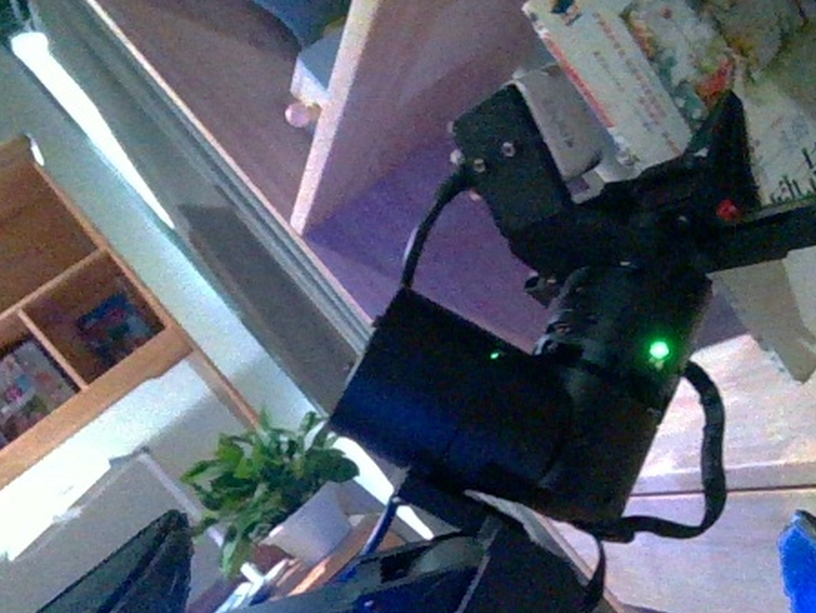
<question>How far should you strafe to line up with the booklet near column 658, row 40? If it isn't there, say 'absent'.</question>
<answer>Right 9.5cm.</answer>
